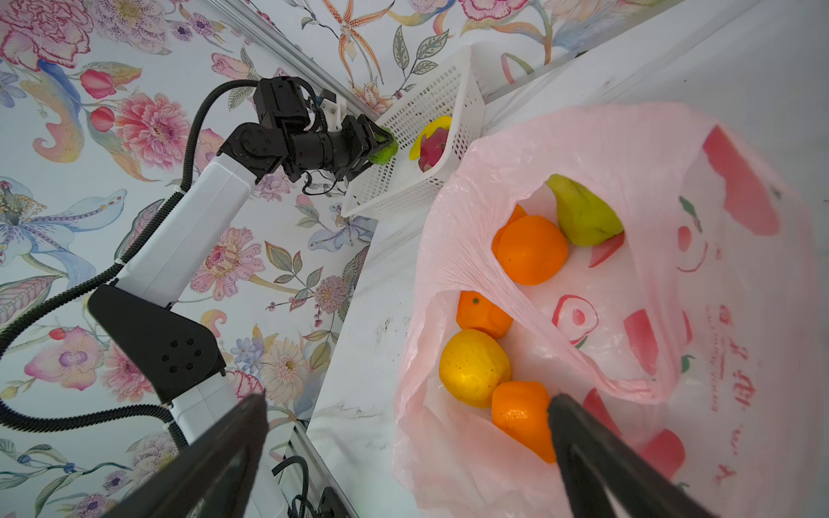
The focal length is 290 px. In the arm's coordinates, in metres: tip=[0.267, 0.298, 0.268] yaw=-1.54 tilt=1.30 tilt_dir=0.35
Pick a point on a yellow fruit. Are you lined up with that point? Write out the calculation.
Yellow fruit: at (474, 367)
Spot straight below the gripper: (654, 467)
Offset right in the image ≈ -0.109 m
Offset up in the image ≈ 0.084 m
Image right, in the arm's axes = (cos(yaw), sin(yaw)) = (cos(-1.54), sin(-1.54)) = (0.031, -1.000)
Image up, in the arm's axes = (-sin(yaw), cos(yaw)) = (1.000, 0.031)
Move = offset right · image right + offset up · image up = -0.109 · (0.031, -1.000) + 0.084 · (1.000, 0.031) = (0.081, 0.112) m
Goal = tip + move = (0.267, 0.298) + (0.081, 0.112) = (0.348, 0.410) m
Length of the move = √(0.081² + 0.112²) = 0.138 m
Lined up (within 0.02 m)? 0.138 ≥ 0.02, so no
